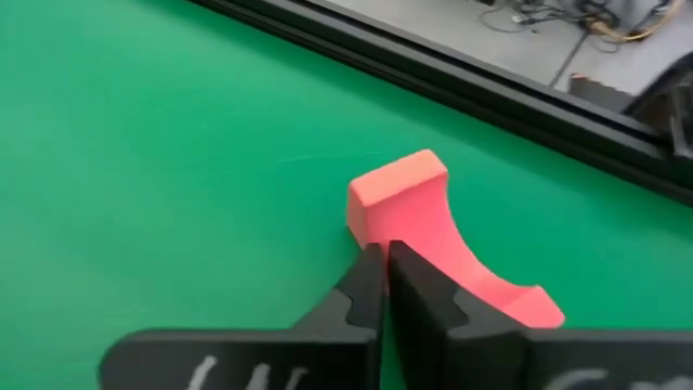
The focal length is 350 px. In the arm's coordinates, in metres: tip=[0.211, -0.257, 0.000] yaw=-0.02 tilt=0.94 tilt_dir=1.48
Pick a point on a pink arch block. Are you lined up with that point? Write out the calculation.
Pink arch block: pixel (408, 211)
Going straight down, the gripper lands at: (381, 256)
Error right in the picture ≈ 0.006 m
Error up in the picture ≈ 0.008 m
Picture right, in the arm's axes = (cos(yaw), sin(yaw)) = (cos(-0.02), sin(-0.02)) = (1.000, -0.020)
Picture up, in the arm's axes = (-sin(yaw), cos(yaw)) = (0.020, 1.000)
Move = error right × picture right + error up × picture up = 0.006 × (1.000, -0.020) + 0.008 × (0.020, 1.000) = (0.006, 0.008) m
Goal = tip + move = (0.211, -0.257) + (0.006, 0.008) = (0.217, -0.249) m
Length of the move = √(0.006² + 0.008²) = 0.010 m
Lined up (within 0.02 m)? 0.010 < 0.02, so yes
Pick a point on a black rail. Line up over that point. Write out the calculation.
Black rail: pixel (455, 76)
Going straight down, the gripper lands at: (381, 256)
Error right in the picture ≈ 0.035 m
Error up in the picture ≈ 0.082 m
Picture right, in the arm's axes = (cos(yaw), sin(yaw)) = (cos(-0.02), sin(-0.02)) = (1.000, -0.020)
Picture up, in the arm's axes = (-sin(yaw), cos(yaw)) = (0.020, 1.000)
Move = error right × picture right + error up × picture up = 0.035 × (1.000, -0.020) + 0.082 × (0.020, 1.000) = (0.037, 0.081) m
Goal = tip + move = (0.211, -0.257) + (0.037, 0.081) = (0.248, -0.176) m
Length of the move = √(0.037² + 0.081²) = 0.089 m
Lined up before the move (within 0.02 m)? 0.089 ≥ 0.02, so no
